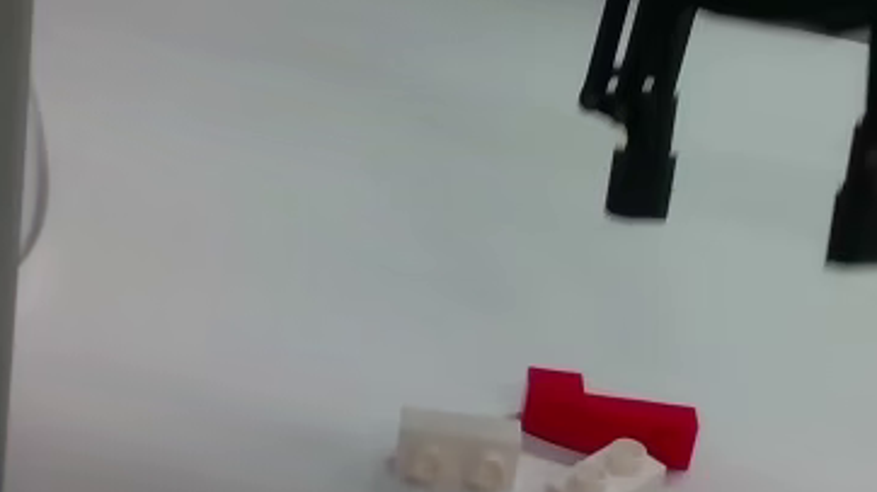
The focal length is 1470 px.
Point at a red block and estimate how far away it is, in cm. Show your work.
Location: (606, 418)
Opposite edges: (524, 398), (694, 446)
Apparent size = √((694 - 524)² + (446 - 398)²) = 177 px
Actual size ≈ 4.7 cm
Depth = focal length × actual size / apparent size = 1470 × 4.7 / 177 = 39.0 cm
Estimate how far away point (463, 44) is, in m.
0.681
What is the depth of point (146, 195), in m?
0.501
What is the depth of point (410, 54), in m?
0.661
